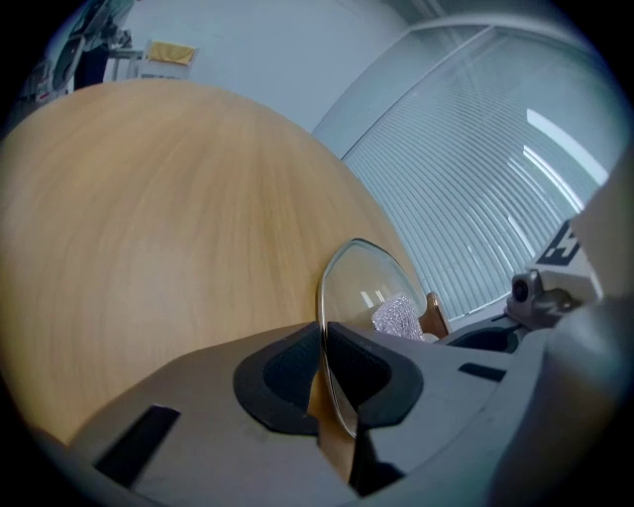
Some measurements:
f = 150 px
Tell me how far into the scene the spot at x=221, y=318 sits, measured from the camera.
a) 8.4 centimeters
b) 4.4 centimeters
a

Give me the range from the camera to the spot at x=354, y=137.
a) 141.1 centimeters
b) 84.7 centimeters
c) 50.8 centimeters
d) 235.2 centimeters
b

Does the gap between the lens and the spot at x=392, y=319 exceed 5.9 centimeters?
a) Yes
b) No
a

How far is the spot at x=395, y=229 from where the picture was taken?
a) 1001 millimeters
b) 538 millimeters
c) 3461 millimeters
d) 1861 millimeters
b

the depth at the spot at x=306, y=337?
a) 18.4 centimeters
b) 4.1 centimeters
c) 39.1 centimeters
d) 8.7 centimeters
d

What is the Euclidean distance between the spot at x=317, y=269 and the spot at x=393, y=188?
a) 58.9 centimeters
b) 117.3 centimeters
a

